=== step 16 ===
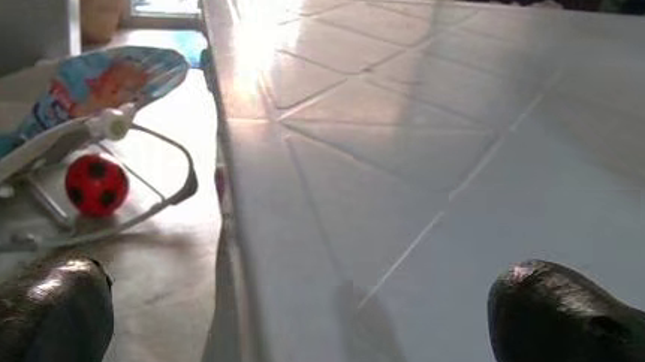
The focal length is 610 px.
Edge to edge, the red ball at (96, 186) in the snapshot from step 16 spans 0.14 meters.
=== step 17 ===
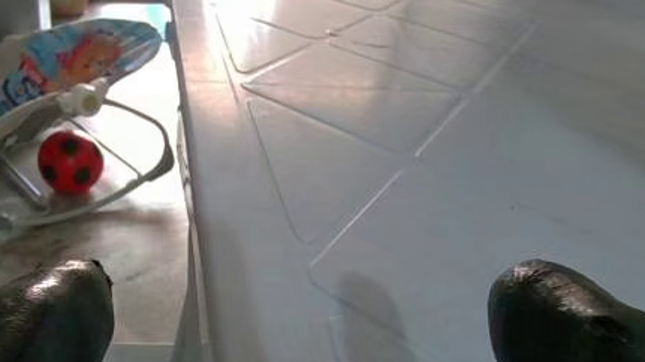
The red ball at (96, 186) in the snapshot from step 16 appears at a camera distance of 1.35 meters.
